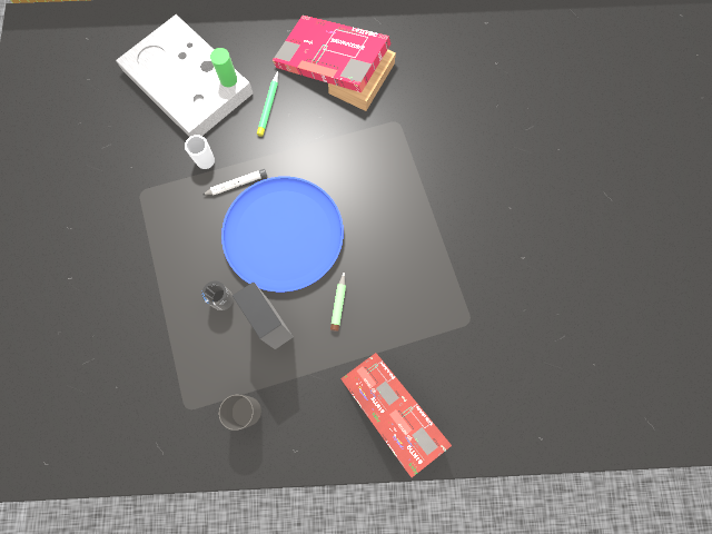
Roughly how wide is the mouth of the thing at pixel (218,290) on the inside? 2.8 centimetres
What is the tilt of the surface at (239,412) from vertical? 89 degrees
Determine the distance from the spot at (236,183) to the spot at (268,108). 14.9 centimetres
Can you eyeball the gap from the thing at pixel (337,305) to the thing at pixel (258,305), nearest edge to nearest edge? 5.8 centimetres
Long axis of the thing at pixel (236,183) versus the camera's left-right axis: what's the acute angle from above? 22 degrees
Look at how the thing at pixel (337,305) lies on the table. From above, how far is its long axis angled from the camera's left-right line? 81 degrees
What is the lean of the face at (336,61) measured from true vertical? 75 degrees
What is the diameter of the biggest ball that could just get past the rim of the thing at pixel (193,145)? 3.0 centimetres
